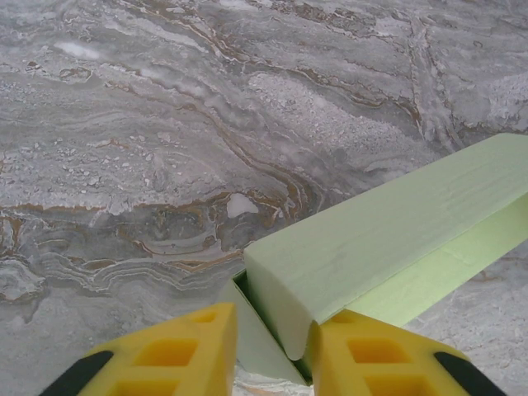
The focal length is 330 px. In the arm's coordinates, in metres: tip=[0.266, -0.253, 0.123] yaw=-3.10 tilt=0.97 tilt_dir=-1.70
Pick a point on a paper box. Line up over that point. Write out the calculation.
Paper box: at (388, 239)
Going straight down, the gripper lands at: (272, 320)
Offset right in the image ≈ 0.030 m
Offset up in the image ≈ 0.021 m
Image right, in the arm's axes = (cos(yaw), sin(yaw)) = (cos(-3.10), sin(-3.10)) = (-0.999, -0.042)
Image up, in the arm's axes = (-sin(yaw), cos(yaw)) = (0.042, -0.999)
Move = offset right × image right + offset up × image up = 0.030 × (-0.999, -0.042) + 0.021 × (0.042, -0.999) = (-0.029, -0.022) m
New position = tip + move = (0.266, -0.253) + (-0.029, -0.022) = (0.237, -0.275) m
Length of the move = √((-0.029)² + (-0.022)²) = 0.036 m
Lined up before moving (within 0.02 m)? 0.036 ≥ 0.02, so no
